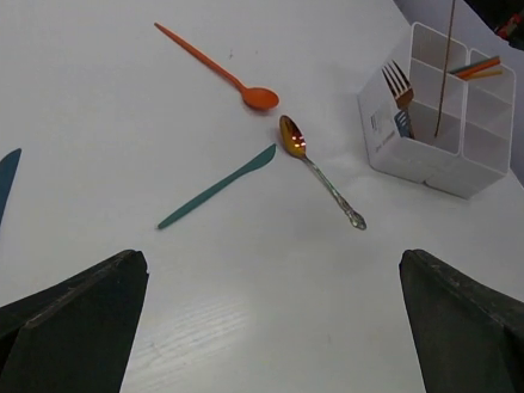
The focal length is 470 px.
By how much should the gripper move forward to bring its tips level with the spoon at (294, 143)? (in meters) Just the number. 0.320
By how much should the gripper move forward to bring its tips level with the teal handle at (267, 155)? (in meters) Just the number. 0.302
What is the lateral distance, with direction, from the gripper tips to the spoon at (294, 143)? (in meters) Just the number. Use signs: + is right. +0.011
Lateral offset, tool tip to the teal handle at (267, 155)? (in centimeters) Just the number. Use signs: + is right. -2.0
